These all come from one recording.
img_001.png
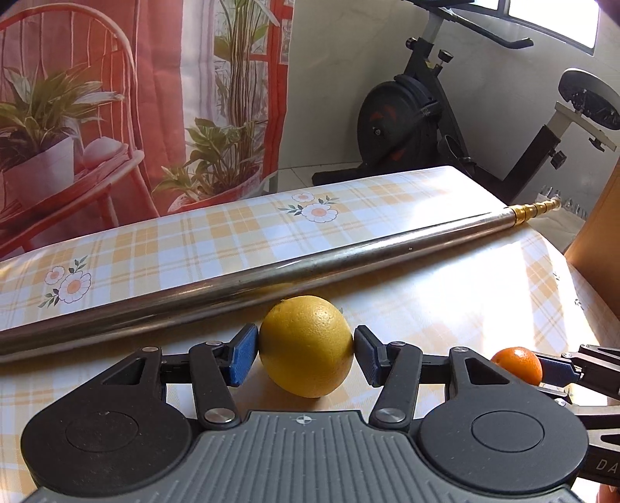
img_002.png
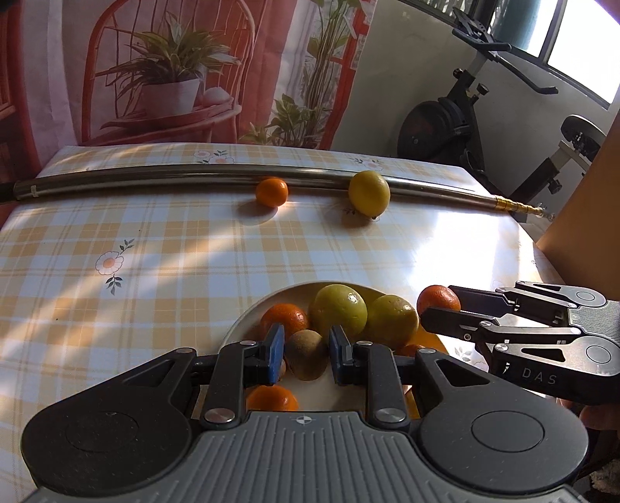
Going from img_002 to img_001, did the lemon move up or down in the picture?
down
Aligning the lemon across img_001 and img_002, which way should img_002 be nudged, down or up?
down
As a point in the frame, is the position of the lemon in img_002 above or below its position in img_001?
above
